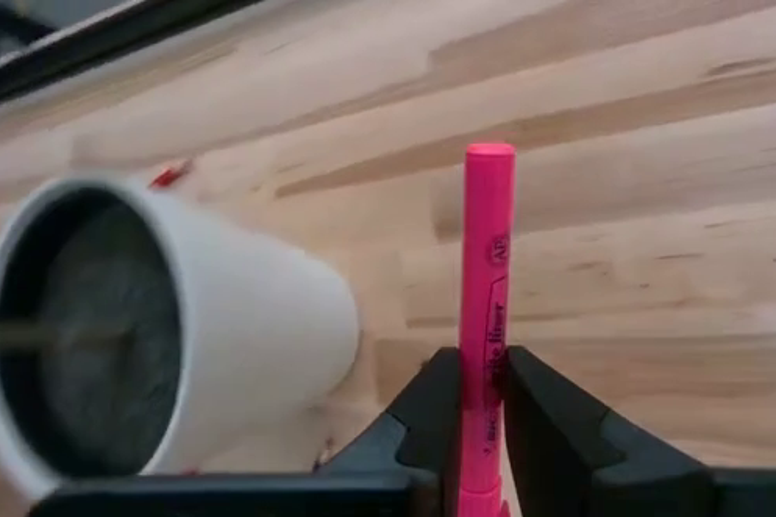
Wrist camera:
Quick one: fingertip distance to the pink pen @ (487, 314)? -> Approximately 14 millimeters
